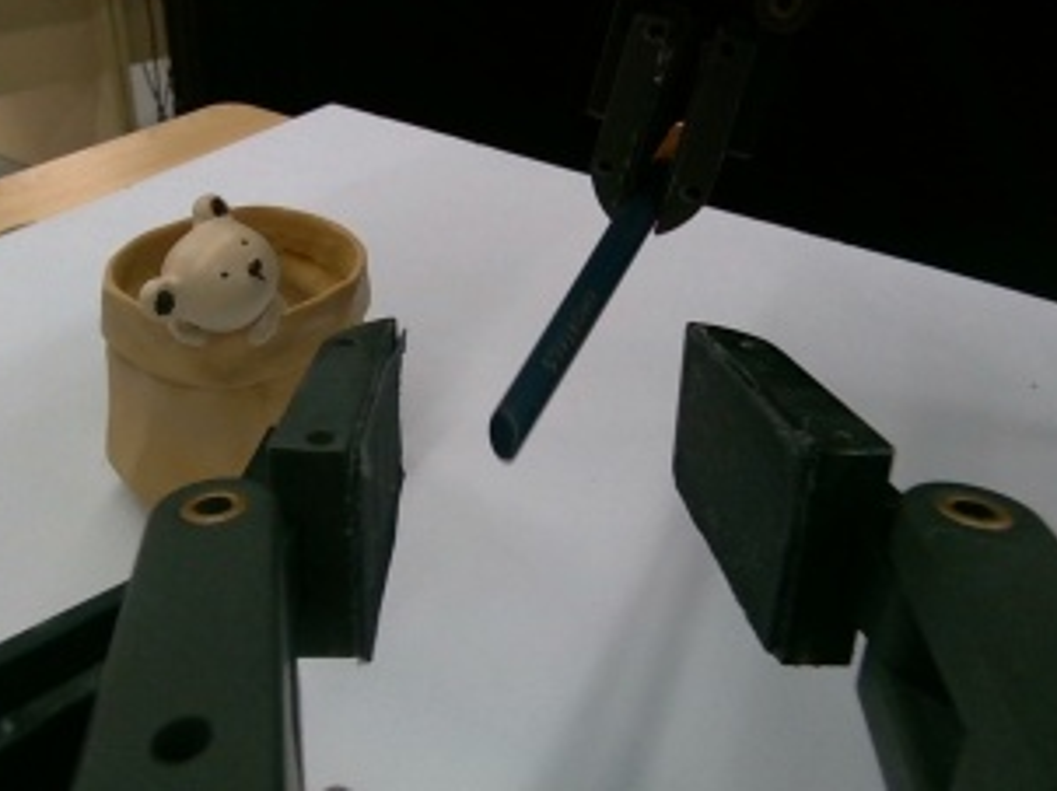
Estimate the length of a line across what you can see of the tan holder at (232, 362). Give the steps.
Actual span ≈ 9.5 cm
Opposite edges: (109, 450), (297, 211)
Apparent span = sqrt((297 - 109)^2 + (450 - 211)^2) = 304 px
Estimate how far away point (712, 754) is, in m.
0.20
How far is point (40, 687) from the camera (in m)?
0.07
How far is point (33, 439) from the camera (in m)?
0.26
